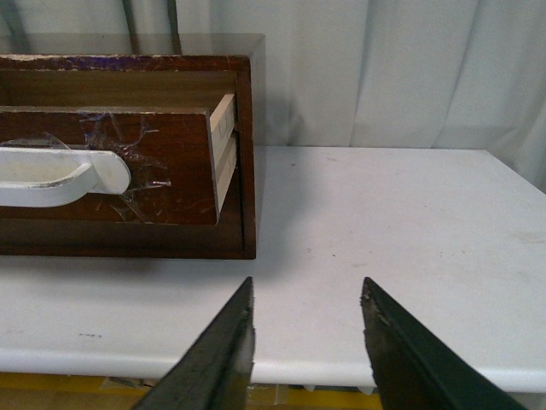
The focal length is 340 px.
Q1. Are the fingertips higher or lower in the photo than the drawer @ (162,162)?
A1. The fingertips are lower in the photo.

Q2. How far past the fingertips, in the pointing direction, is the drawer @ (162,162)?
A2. Close to 4.7in.

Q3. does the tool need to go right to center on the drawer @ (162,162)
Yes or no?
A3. No.

